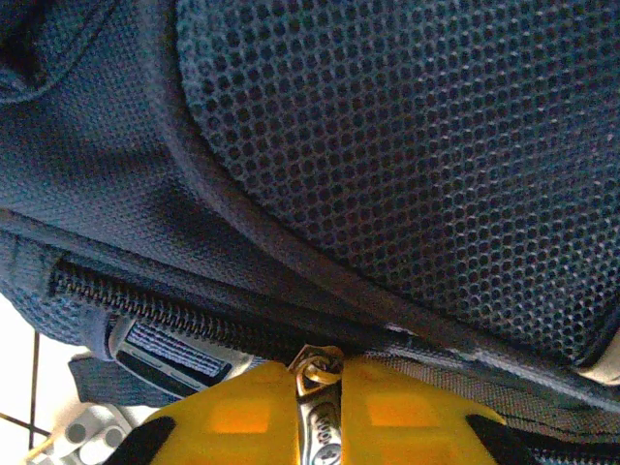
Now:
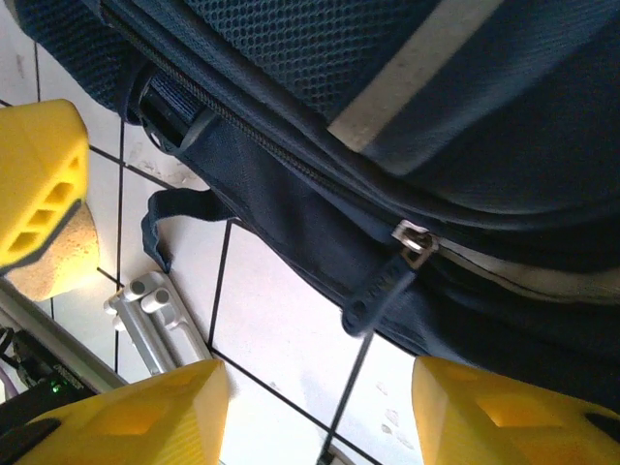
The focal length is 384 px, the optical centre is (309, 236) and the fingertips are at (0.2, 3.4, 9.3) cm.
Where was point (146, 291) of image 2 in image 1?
[88, 434]
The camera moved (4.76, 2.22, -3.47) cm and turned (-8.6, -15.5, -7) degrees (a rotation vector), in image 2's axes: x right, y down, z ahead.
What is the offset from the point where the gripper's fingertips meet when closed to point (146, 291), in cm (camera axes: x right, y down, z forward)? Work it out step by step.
Match in image 1: (88, 434)
Lens distortion: small
With the camera's turn undone = (88, 434) rotated by (8.6, 15.5, 7) degrees = (203, 331)
Shift in x = 203 - 146 = 57 px
Pixels from centre = 203 - 309 = -106 px
Depth = (focal length * move right - pixels from centre * move ahead) / shift = (384 * 4.76 - (-106) * (-3.47)) / 57 = (1827.84 - 367.82) / 57 = 1460.02 / 57 = 25.6 cm
Right of the camera = (x - centre x) * depth / focal length = (146 - 309) * 25.6 / 384 = -10.9 cm
Down from the camera = (y - centre y) * depth / focal length = (291 - 236) * 25.6 / 384 = 3.7 cm
Offset = (right, down, depth) - fingertips = (-10.9, 3.7, 25.6) - (0.2, 3.4, 9.3) = (-11.1, 0.3, 16.3) cm
Between the fingers? no
